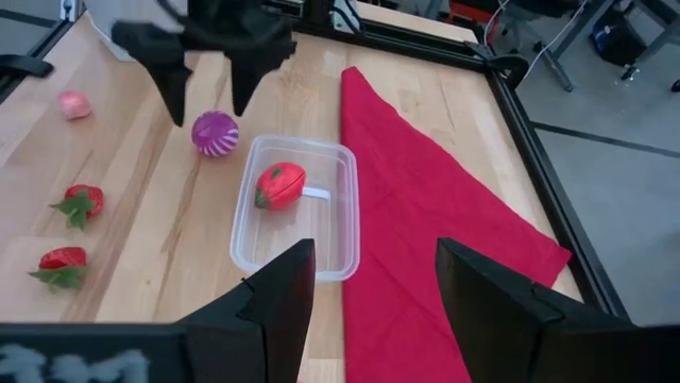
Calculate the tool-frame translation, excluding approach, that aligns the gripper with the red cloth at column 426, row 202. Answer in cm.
To center the red cloth at column 426, row 202 on the tool axis, the gripper moves 10.3 centimetres right and 11.6 centimetres down.
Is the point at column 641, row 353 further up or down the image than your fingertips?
In the image, the point at column 641, row 353 appears further down.
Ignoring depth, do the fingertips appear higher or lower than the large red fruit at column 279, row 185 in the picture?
The fingertips are lower in the picture.
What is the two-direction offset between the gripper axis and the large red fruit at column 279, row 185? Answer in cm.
To line the gripper up with the large red fruit at column 279, row 185 in its own frame, it should move 7.6 centimetres left and 6.5 centimetres down.
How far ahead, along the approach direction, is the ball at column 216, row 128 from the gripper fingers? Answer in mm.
The gripper's remaining advance to be level with the ball at column 216, row 128 is 302 millimetres.
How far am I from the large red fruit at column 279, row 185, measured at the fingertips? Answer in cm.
The Euclidean distance from the gripper fingertips to the large red fruit at column 279, row 185 is 26.9 centimetres.
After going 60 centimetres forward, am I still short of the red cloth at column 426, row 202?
No
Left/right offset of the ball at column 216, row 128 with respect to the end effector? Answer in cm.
The side offset from the fingertips to the ball at column 216, row 128 works out to 15.6 centimetres left.
